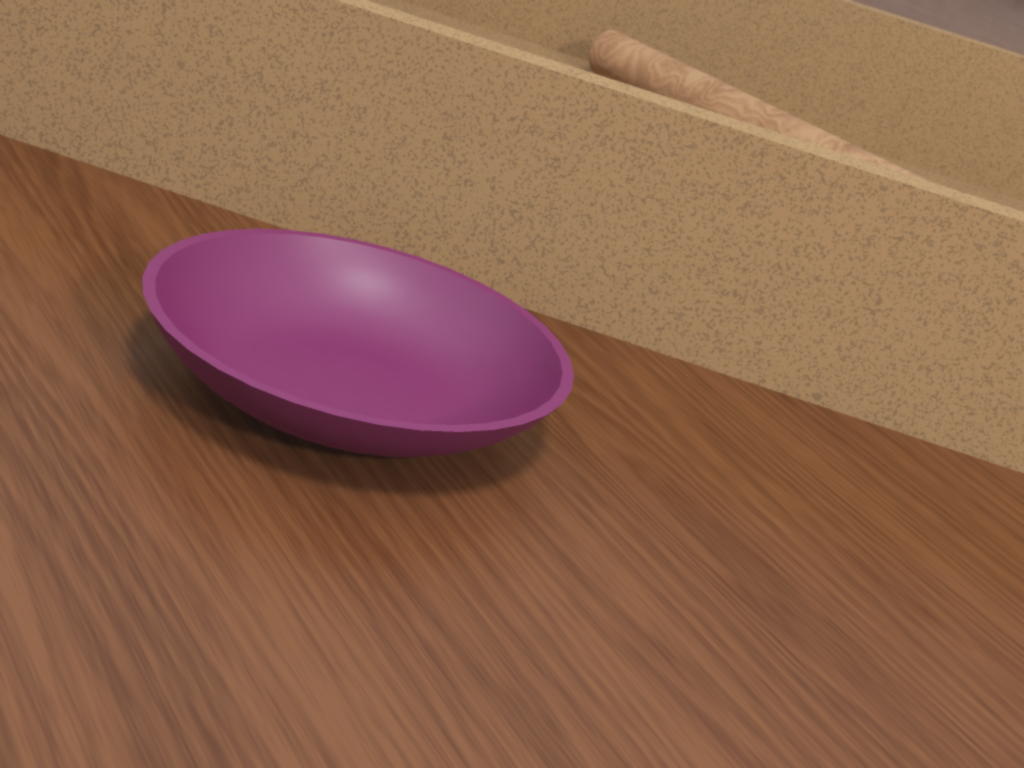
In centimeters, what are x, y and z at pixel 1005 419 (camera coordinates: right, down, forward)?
(15.3, 1.1, 45.3)

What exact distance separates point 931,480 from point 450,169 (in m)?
0.173

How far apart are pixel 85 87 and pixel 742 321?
22.0 centimetres

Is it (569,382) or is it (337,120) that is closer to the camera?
(569,382)

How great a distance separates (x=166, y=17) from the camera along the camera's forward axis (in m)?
0.451

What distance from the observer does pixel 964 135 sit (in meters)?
0.800

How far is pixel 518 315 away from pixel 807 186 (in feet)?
0.335

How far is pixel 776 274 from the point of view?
449mm

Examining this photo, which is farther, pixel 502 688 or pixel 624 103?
pixel 624 103

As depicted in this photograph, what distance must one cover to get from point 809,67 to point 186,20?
442 millimetres

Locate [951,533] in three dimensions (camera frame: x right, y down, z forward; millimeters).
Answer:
(121, 41, 405)

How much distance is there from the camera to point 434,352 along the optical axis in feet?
1.319

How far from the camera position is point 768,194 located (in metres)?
0.440

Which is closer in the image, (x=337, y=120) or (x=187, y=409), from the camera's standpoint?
(x=187, y=409)

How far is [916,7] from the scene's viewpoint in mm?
1540

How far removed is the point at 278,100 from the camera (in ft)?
1.493

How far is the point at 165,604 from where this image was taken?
27.9cm
